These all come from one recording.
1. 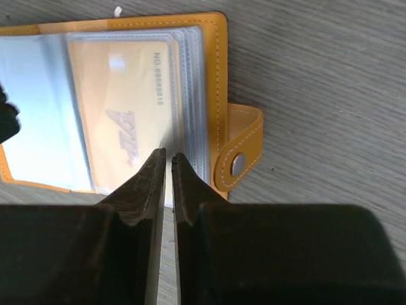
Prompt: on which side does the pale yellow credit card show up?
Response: Left

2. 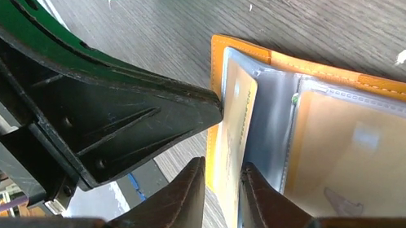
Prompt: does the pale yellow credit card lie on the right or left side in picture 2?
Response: Right

